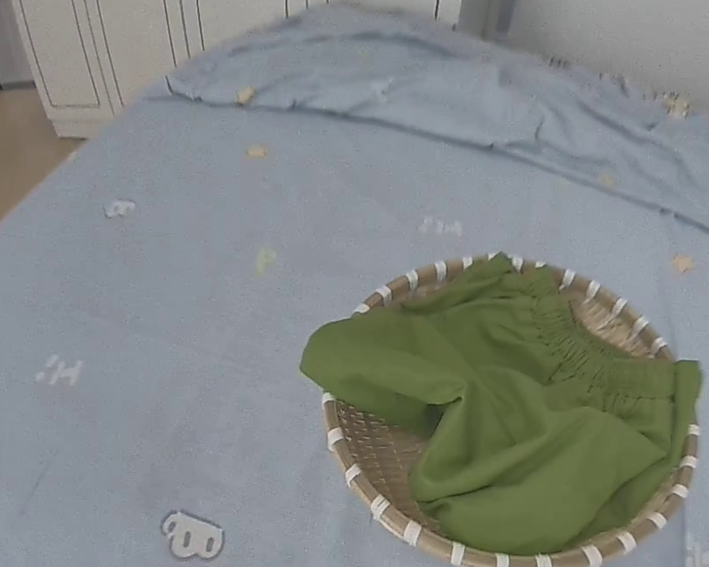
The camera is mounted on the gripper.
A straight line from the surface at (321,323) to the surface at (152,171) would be 39 centimetres long.
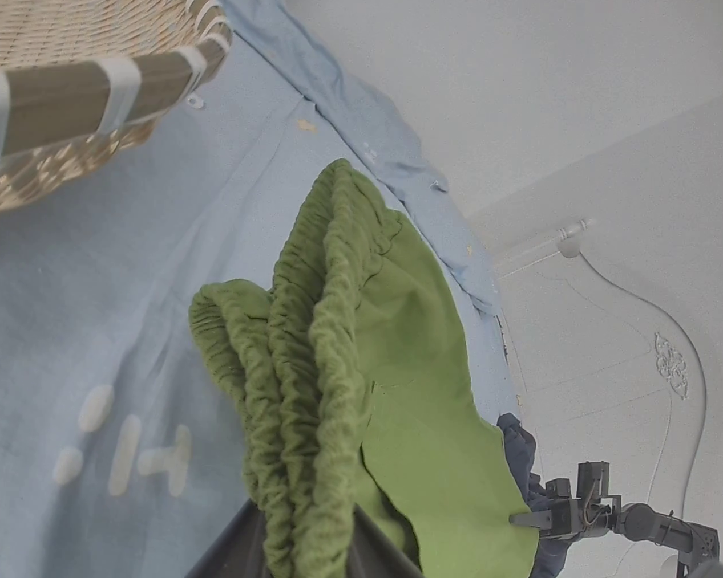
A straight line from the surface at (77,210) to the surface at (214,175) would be 10 centimetres long.
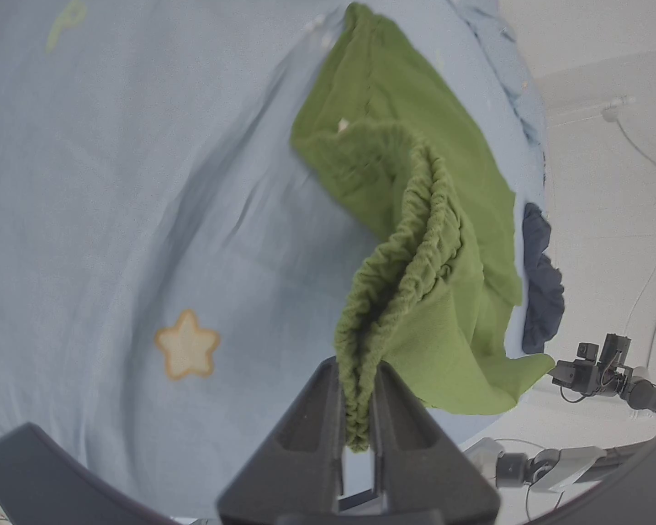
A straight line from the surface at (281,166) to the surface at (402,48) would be 19 centimetres long.
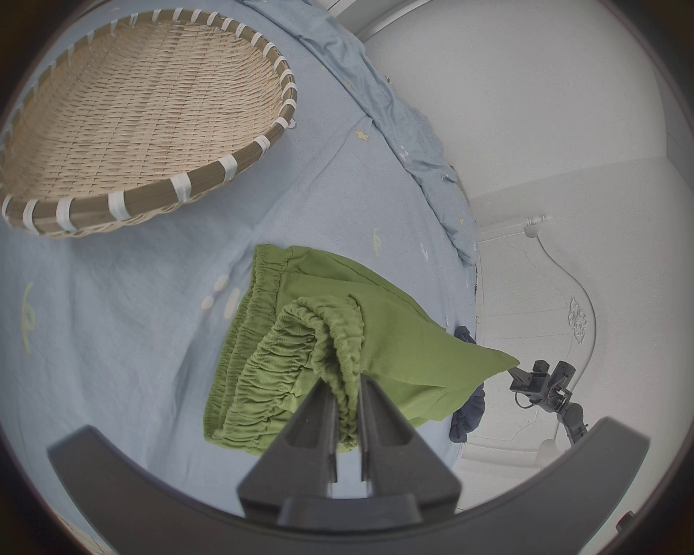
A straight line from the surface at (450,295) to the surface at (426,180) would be 38 centimetres long.
